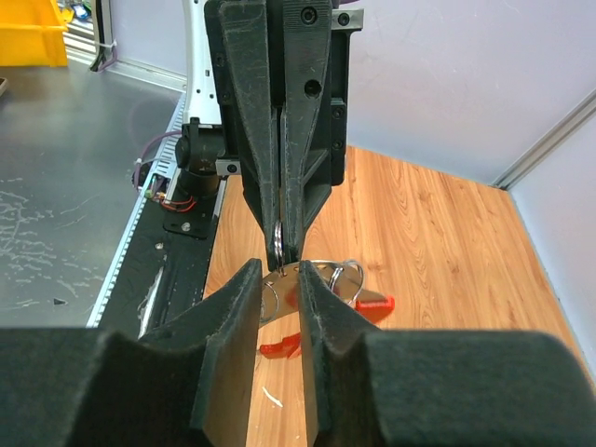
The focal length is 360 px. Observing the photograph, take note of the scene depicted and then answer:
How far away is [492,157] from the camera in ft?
3.046

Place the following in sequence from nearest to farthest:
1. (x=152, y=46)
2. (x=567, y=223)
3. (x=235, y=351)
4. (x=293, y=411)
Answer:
(x=235, y=351)
(x=293, y=411)
(x=152, y=46)
(x=567, y=223)

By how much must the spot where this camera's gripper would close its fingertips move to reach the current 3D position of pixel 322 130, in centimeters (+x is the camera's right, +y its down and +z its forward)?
(2.1, -6.7, 4.2)

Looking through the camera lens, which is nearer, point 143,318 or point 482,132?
point 143,318

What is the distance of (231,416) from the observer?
3.41 inches

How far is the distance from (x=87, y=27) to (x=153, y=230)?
21.75 inches

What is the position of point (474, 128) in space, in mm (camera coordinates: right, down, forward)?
(430, -221, 862)

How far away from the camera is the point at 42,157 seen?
559mm

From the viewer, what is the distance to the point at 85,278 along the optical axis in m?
0.473

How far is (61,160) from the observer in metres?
0.568

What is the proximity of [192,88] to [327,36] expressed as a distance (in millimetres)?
363

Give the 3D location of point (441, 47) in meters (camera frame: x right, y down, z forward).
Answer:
(0.293, -0.346, 0.718)

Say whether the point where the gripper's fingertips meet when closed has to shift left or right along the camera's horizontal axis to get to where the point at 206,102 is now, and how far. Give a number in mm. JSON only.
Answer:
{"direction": "left", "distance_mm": 113}

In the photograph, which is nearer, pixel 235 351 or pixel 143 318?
pixel 235 351

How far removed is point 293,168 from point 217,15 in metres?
0.084

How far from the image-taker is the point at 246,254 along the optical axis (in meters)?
0.577

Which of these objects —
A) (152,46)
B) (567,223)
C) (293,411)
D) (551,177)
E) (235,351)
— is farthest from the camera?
(551,177)

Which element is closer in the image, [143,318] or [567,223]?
[143,318]

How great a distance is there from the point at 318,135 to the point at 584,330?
795mm

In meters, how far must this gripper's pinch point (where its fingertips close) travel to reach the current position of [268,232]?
0.017

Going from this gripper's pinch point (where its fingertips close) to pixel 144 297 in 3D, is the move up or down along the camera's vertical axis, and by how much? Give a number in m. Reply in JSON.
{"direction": "down", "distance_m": 0.083}

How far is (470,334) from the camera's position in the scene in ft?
0.111

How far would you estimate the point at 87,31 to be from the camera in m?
0.775

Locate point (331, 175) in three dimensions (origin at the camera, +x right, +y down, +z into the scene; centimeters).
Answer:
(2.1, -2.7, 21.3)

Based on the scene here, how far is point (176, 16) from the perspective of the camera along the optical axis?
0.690 meters

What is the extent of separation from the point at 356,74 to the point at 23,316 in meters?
0.709

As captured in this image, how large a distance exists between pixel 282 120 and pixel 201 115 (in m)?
0.355
